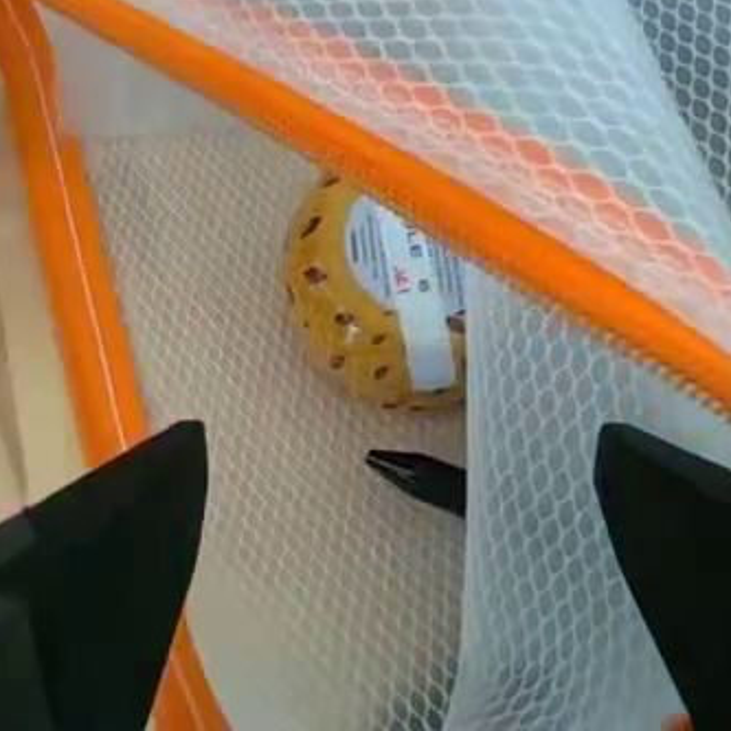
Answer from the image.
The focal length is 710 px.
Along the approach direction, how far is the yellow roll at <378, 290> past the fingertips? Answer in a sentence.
I'd say 55 mm.
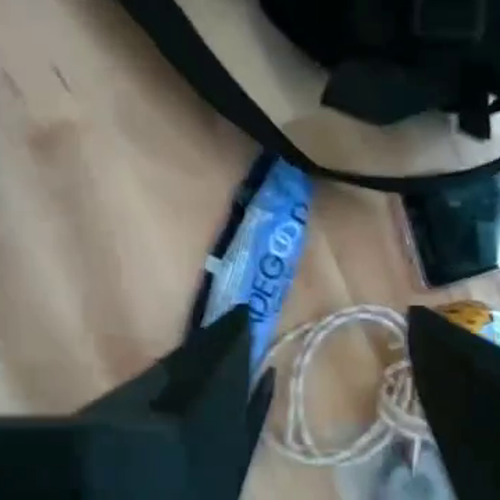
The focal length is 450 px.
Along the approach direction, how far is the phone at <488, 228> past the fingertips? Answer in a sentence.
I'd say 202 mm.
